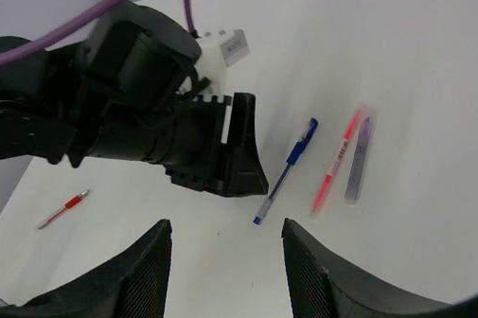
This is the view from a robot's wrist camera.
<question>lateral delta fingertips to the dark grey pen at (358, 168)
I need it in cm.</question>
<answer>right: 14.1</answer>
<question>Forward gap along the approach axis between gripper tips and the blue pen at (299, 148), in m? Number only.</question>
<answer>0.235</answer>
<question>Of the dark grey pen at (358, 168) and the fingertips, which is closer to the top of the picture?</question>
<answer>the dark grey pen at (358, 168)</answer>
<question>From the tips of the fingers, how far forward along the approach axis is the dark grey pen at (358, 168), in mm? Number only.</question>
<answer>186</answer>
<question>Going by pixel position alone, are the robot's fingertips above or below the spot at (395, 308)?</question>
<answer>above</answer>
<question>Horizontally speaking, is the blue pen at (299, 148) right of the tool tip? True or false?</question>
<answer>true</answer>
